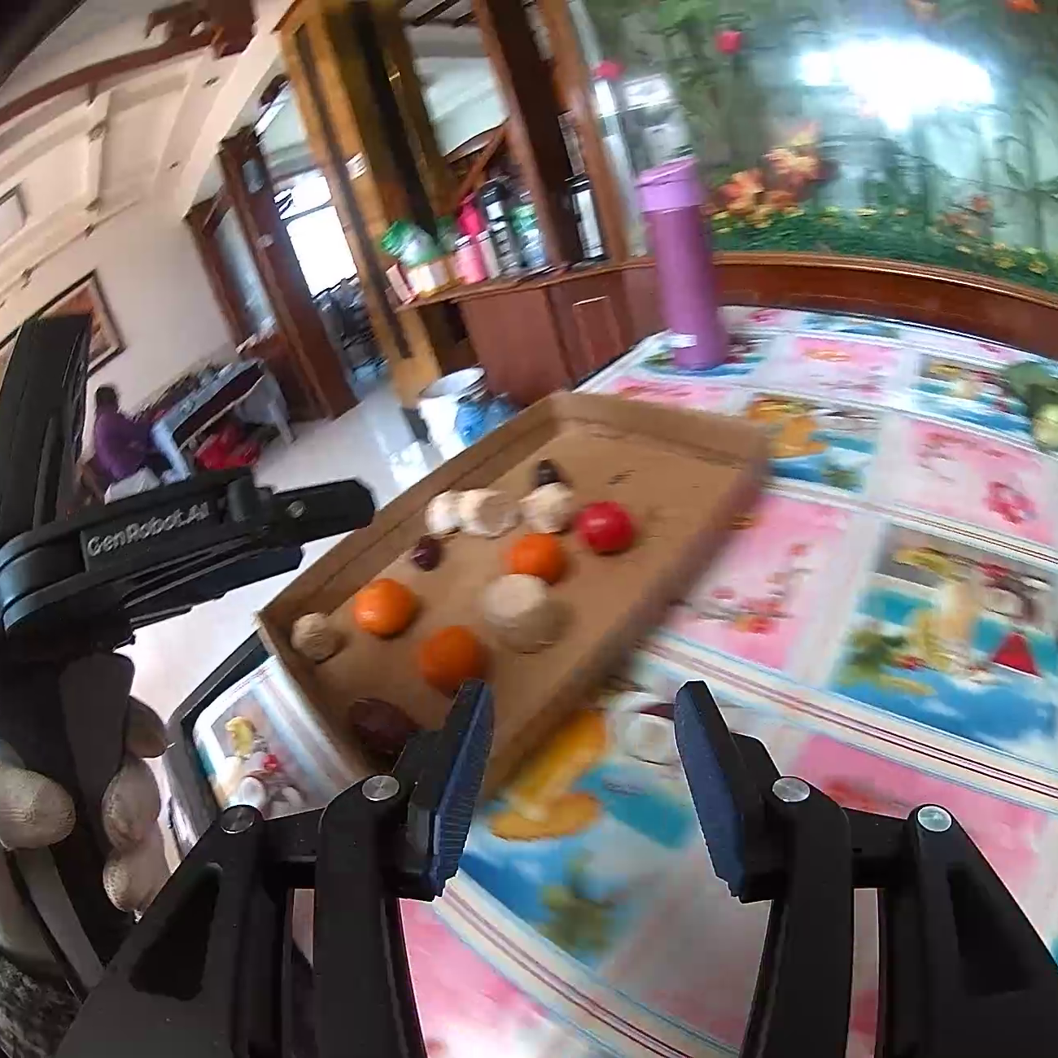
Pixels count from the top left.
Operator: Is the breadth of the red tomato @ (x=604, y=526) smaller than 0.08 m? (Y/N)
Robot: Y.
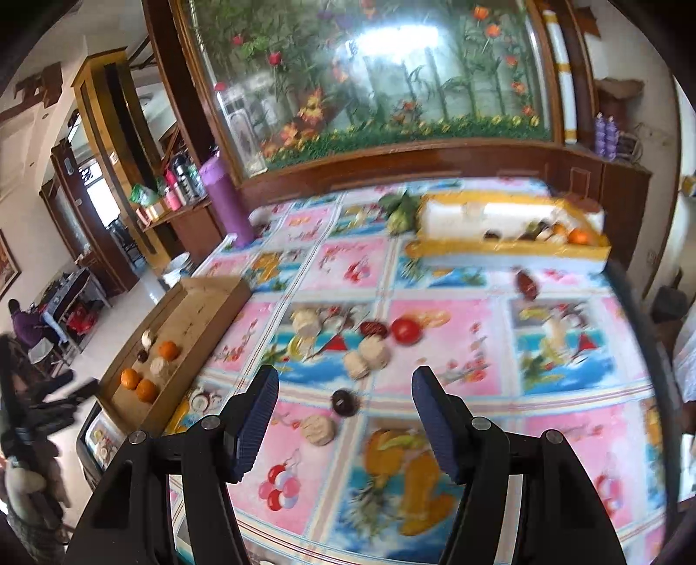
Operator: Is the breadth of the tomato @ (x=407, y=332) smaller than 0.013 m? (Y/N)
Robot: N.
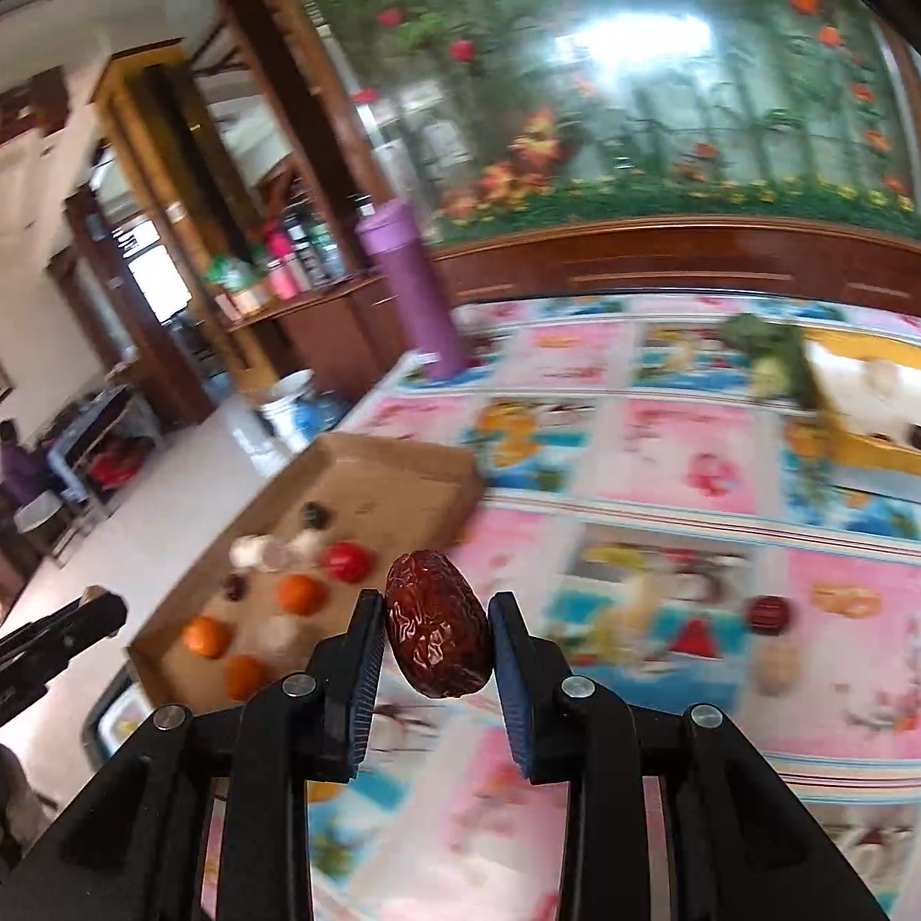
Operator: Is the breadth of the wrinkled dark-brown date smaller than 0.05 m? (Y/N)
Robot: Y.
